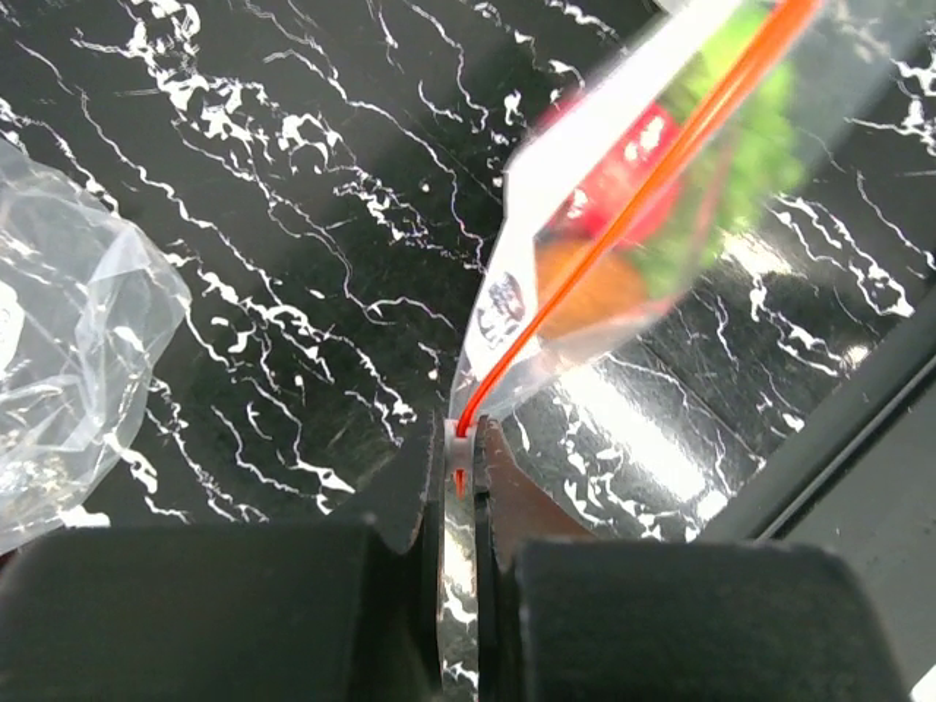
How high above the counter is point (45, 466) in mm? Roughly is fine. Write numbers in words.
thirty-eight millimetres
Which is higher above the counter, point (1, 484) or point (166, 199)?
point (1, 484)
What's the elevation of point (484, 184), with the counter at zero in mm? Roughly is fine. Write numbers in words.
zero millimetres
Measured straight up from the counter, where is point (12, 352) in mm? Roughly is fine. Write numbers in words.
twenty-four millimetres
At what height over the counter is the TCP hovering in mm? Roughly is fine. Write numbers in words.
two hundred twenty-nine millimetres
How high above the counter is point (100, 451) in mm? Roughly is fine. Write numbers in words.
twenty-eight millimetres
